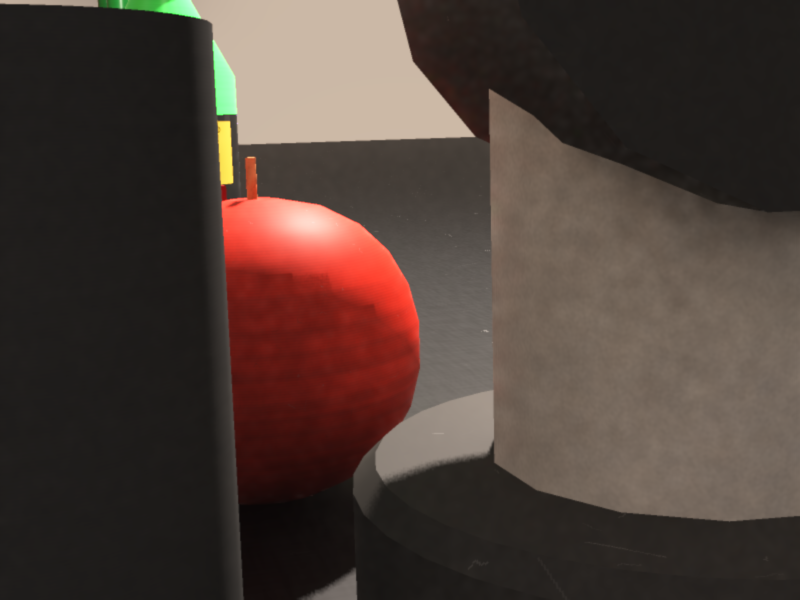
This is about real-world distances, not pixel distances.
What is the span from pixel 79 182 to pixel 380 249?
13.3 centimetres

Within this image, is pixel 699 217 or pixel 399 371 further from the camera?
pixel 399 371

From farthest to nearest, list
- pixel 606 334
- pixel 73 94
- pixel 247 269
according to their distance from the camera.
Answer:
pixel 247 269 → pixel 606 334 → pixel 73 94

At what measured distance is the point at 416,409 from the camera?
0.357 meters

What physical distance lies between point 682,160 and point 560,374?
45 millimetres

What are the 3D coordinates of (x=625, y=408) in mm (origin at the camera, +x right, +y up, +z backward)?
(33, -16, -160)

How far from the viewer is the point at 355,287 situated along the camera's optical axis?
24.9cm

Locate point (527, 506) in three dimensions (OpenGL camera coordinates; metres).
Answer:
(0.019, -0.031, -0.166)

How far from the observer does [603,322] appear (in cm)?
16.0

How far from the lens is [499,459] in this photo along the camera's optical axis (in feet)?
0.609

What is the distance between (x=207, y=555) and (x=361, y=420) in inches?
3.60

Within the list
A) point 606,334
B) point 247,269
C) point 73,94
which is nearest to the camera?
point 73,94

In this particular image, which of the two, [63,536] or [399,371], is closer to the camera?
[63,536]

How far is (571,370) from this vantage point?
0.166m

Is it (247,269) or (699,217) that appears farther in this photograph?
(247,269)

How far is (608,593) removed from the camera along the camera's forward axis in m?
0.141

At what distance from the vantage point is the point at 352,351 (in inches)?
9.61

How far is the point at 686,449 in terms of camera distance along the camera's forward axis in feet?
0.519

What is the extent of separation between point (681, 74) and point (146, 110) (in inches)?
2.70

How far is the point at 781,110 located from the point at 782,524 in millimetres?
60

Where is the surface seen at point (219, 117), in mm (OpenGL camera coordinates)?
(-76, 77, -461)

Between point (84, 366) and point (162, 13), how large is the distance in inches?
1.89

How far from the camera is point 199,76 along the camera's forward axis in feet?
0.512
